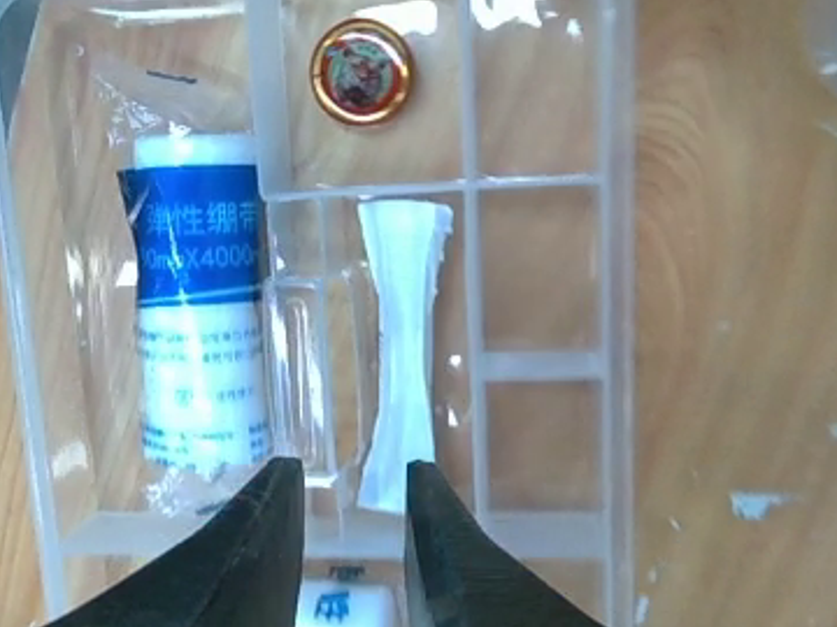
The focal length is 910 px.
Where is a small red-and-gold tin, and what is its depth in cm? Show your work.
Location: (363, 59)
Edge pixels: (361, 19), (361, 124)
Size in the image = 124 - 19 = 105 px
Actual size ≈ 2.6 cm
Distance from the camera = focal length · actual size / size in the image = 910 · 2.6 / 105 = 22.5 cm
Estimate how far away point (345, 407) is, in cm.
25.0
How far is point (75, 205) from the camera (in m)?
0.250
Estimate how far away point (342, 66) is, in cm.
22.7
